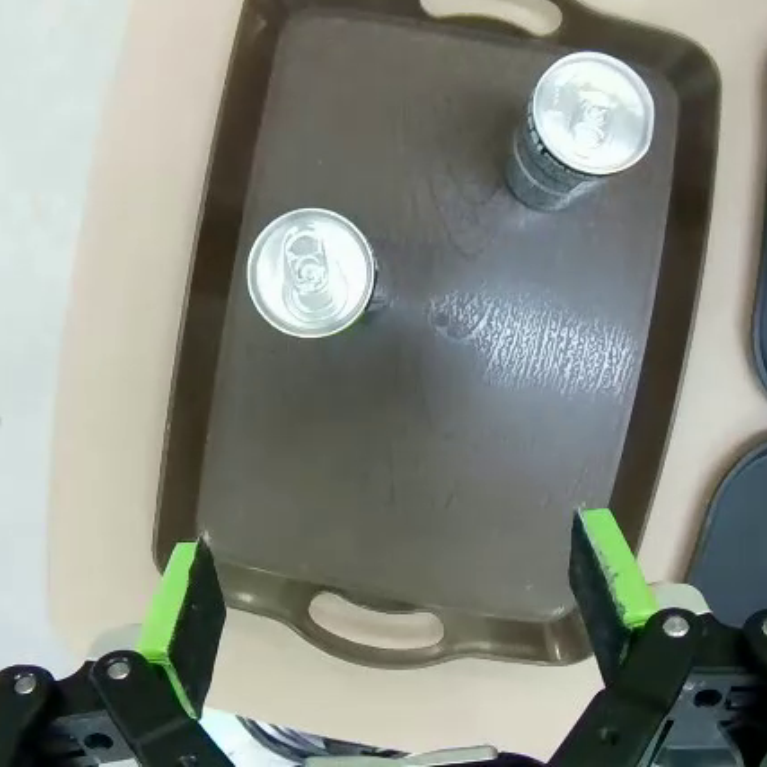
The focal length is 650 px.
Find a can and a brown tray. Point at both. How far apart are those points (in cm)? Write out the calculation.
Can: pixel (586, 128), depth ≈ 23.7 cm
Brown tray: pixel (399, 462), depth ≈ 37.9 cm
Difference in the image plane ≈ 16.6 cm
Depth difference = 37.9 - 23.7 = 14.2 cm
Straight-line distance = sqrt(difference in the image plane^2 + depth difference^2) = sqrt(16.6^2 + 14.2^2) = 21.8 cm
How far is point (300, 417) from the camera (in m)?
0.379
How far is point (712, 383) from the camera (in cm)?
36.2
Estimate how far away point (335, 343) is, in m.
0.372
